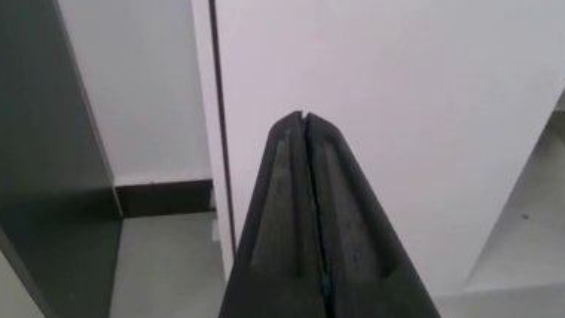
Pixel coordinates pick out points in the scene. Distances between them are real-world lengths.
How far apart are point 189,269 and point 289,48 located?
0.467m

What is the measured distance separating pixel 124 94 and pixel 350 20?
1.296 ft

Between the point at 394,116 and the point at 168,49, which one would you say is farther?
the point at 168,49

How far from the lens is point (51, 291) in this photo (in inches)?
17.81

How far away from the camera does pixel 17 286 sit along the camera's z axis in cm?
41.5

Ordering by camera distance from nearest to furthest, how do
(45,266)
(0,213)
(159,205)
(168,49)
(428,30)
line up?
(428,30)
(0,213)
(45,266)
(168,49)
(159,205)

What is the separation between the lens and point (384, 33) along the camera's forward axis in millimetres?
289

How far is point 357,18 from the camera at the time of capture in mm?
280

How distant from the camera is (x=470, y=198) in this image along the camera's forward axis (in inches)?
16.01

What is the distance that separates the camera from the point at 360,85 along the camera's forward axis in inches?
12.34

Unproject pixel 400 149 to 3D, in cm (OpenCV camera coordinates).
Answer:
(8.6, -0.7, 35.8)

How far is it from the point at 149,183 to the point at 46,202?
251 mm

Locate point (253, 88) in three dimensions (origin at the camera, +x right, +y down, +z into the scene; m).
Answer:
(-0.019, -0.045, 0.306)

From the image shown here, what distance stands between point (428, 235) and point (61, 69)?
41.2 centimetres

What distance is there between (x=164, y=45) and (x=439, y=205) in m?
0.351

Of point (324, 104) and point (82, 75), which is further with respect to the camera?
point (82, 75)

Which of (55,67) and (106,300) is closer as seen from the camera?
(55,67)

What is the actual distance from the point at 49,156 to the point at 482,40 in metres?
0.396

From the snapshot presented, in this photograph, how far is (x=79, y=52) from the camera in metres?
0.550

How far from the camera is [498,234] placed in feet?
1.855

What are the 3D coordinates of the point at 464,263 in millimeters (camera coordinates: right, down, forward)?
(175, 101, 475)

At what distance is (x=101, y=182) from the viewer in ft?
2.116

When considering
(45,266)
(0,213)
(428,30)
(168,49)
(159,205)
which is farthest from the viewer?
(159,205)
